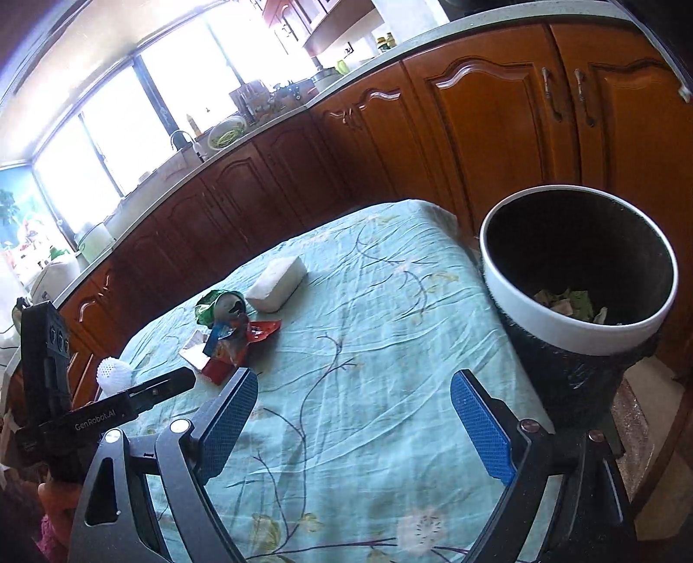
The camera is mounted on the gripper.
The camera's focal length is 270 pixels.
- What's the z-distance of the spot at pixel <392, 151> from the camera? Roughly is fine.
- 90 centimeters
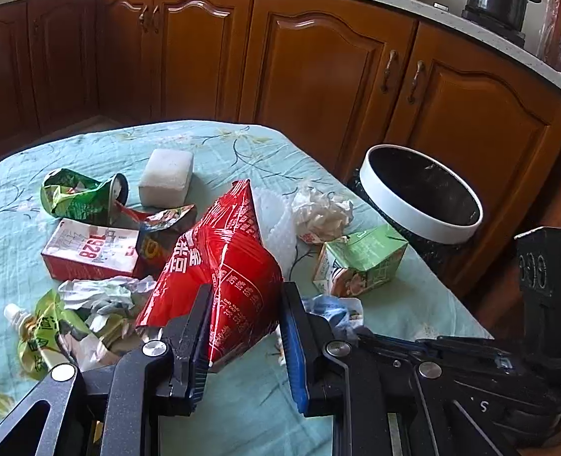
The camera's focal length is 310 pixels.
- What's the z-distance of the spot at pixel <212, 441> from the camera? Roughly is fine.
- 15 centimeters
